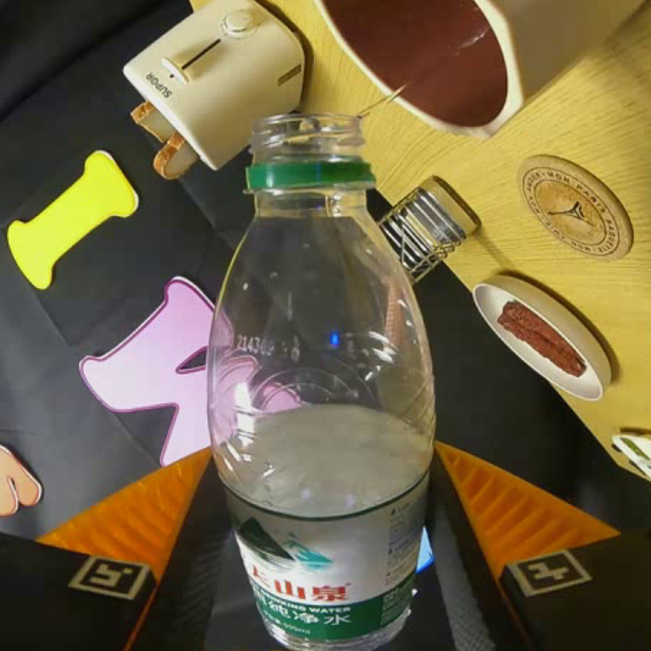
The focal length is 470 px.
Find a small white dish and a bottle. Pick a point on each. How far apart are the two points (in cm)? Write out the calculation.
Small white dish: pixel (503, 288), depth: about 45.5 cm
Bottle: pixel (317, 357), depth: about 10.1 cm
Difference across the image: about 17.2 cm
Depth difference = 45.5 - 10.1 = 35.4 cm
Straight-line distance = sqrt(difference across the image^2 + depth difference^2) = sqrt(17.2^2 + 35.4^2) = 39.4 cm
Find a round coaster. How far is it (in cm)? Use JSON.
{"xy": [573, 206], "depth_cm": 29.0}
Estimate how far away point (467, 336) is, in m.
0.72
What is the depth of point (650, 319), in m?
0.30
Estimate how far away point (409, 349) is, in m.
0.11
